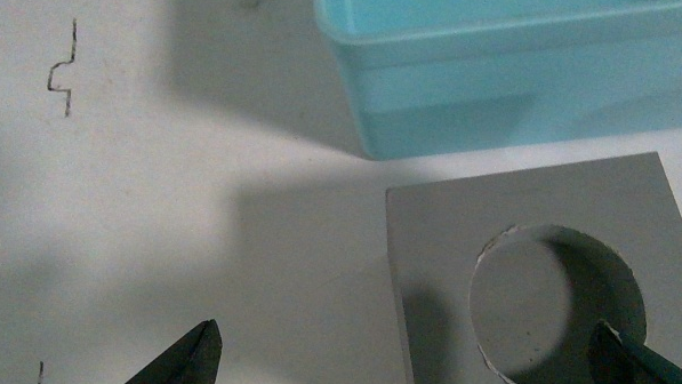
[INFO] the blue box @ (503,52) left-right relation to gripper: right
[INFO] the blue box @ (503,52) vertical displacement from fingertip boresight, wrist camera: 5 cm up
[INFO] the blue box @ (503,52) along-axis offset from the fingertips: 8 cm
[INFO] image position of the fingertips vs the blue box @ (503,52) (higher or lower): lower
